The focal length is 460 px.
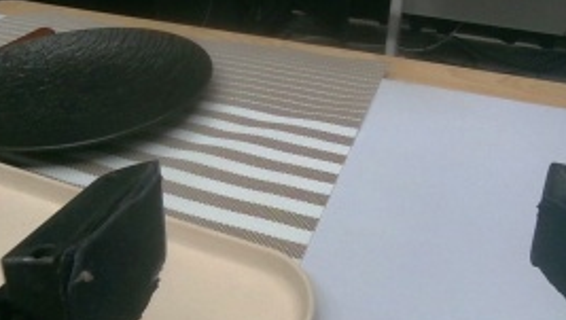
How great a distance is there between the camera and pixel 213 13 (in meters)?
1.648

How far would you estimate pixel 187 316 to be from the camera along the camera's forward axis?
21.8 centimetres

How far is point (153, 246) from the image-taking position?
0.087m

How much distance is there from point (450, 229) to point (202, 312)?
5.75 inches

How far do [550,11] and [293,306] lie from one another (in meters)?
1.626

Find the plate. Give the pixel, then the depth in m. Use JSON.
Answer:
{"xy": [66, 85], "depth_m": 0.395}

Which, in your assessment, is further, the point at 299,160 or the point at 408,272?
the point at 299,160

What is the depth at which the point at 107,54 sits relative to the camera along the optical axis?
17.10 inches

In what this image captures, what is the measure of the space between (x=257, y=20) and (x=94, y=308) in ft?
6.491

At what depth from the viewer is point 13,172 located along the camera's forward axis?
0.951 ft

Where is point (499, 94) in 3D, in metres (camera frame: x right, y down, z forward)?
(0.204, -0.062, 0.427)

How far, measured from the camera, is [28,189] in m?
0.287

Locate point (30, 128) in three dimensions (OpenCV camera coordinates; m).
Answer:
(-0.182, -0.023, 0.339)

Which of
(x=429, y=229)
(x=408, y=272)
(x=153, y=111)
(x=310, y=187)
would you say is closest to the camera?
(x=408, y=272)

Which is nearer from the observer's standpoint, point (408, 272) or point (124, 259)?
point (124, 259)

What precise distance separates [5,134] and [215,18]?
1.419m

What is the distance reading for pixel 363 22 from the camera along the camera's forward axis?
2097 mm

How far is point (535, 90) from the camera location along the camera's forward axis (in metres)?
0.438
